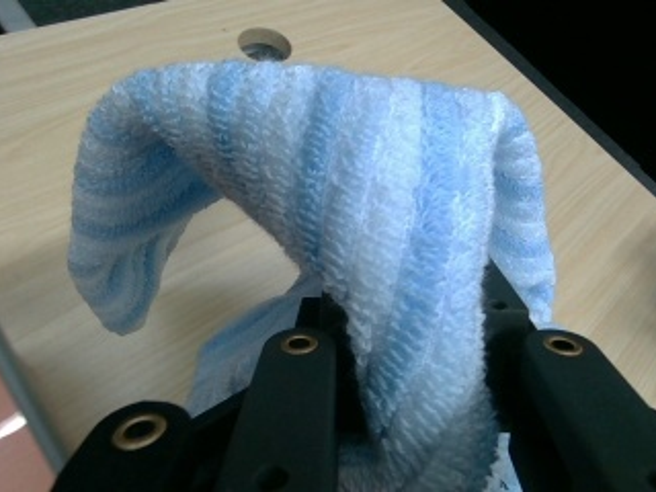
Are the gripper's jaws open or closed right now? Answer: Partly open, with fabric between them
depth of the spot at pixel (x=550, y=185) Answer: It's roughly 42.4 centimeters from the lens.
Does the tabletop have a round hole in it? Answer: Yes, there is a round hole near the top of the view.
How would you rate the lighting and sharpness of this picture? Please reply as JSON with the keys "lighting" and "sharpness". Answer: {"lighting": "adequate indoor light, with a very dark area at the upper right", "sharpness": "slightly soft, but the main details are clear"}
